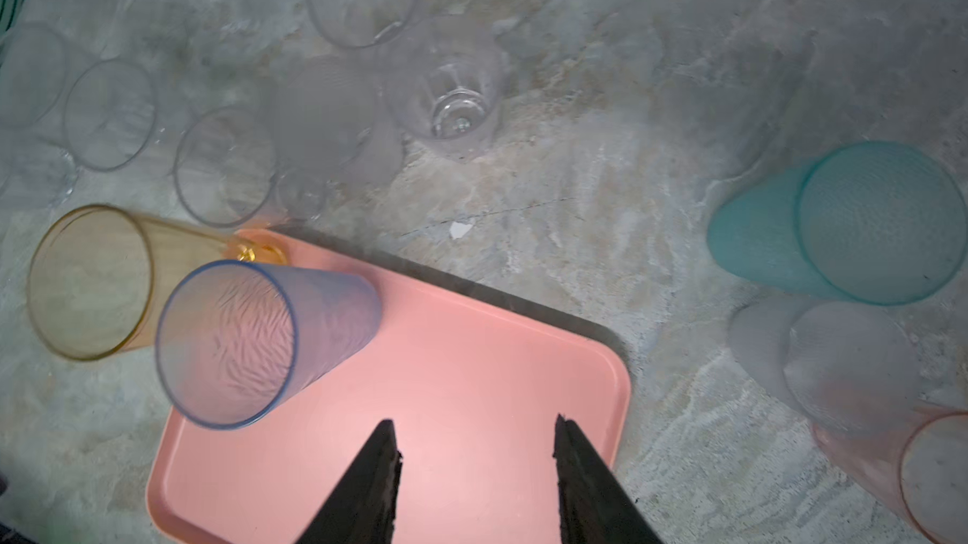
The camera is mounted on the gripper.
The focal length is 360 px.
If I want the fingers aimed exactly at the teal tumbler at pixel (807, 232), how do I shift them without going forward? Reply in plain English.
Needs 7.0 inches to the right and 0.1 inches up to point at the teal tumbler at pixel (807, 232).
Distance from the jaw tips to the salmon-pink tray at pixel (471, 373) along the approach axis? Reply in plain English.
The salmon-pink tray at pixel (471, 373) is 6.6 inches ahead.
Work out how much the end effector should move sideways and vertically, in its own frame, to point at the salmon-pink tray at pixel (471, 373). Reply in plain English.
The sideways and vertical offset from the gripper's axis to the salmon-pink tray at pixel (471, 373) is 0.1 inches to the right and 6.0 inches down.
